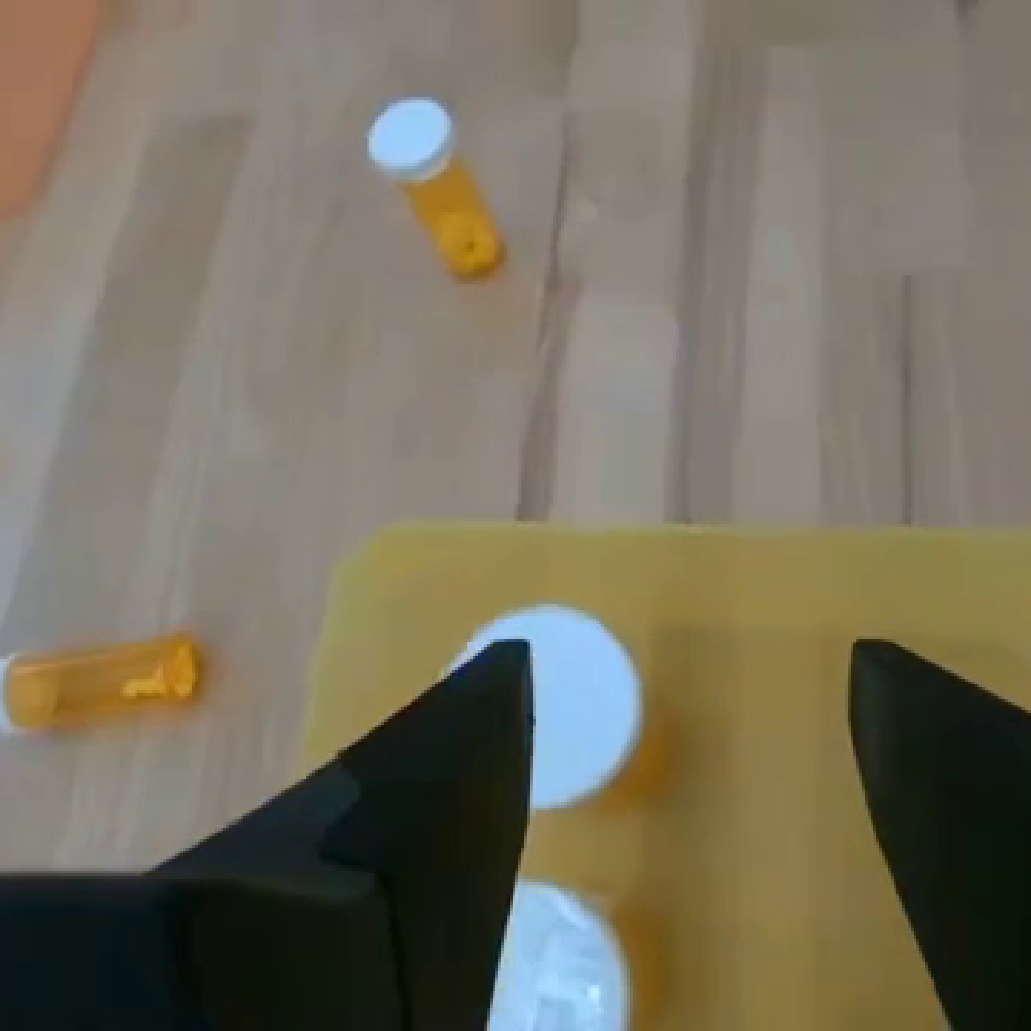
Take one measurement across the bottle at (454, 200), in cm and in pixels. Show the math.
Real size ≈ 6.3 cm
Edge pixels: (388, 106), (499, 263)
Size in the image = √((499 − 388)² + (263 − 106)²) = 192 px
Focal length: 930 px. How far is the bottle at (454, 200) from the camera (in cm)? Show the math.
Distance from the camera = focal length × real size ÷ size in the image = 930 × 6.3 ÷ 192 = 30.5 cm
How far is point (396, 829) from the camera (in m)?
0.06
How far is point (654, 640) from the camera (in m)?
0.27
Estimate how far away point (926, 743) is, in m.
0.09
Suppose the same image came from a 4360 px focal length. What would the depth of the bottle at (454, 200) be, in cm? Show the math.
Distance from the camera = focal length × real size ÷ size in the image = 4360 × 6.3 ÷ 192 = 143.1 cm
